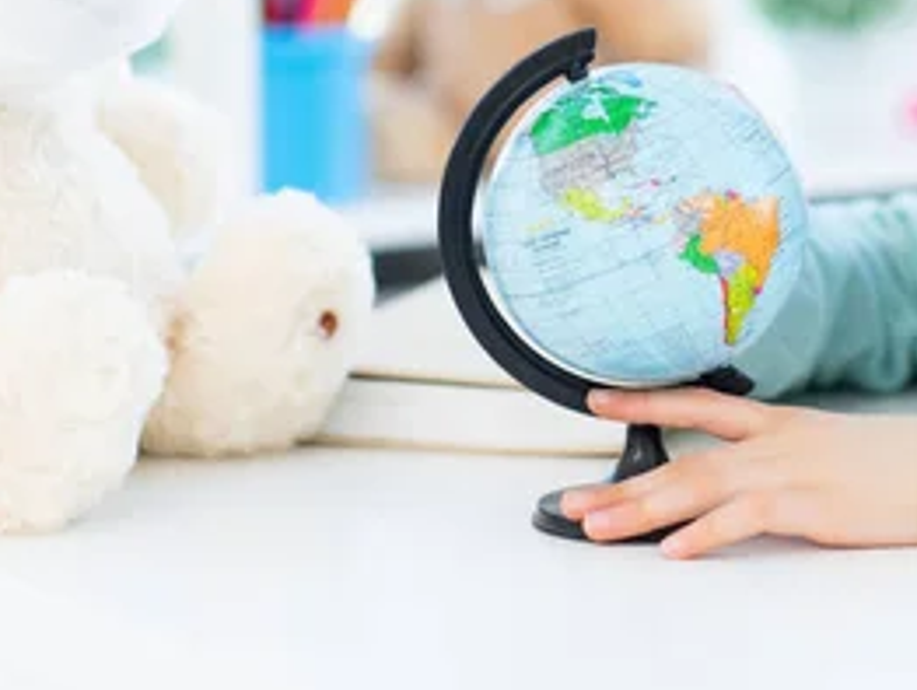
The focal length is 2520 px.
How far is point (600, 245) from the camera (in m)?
0.988
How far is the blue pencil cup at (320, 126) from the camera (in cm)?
222.5
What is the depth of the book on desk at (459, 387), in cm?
119.1
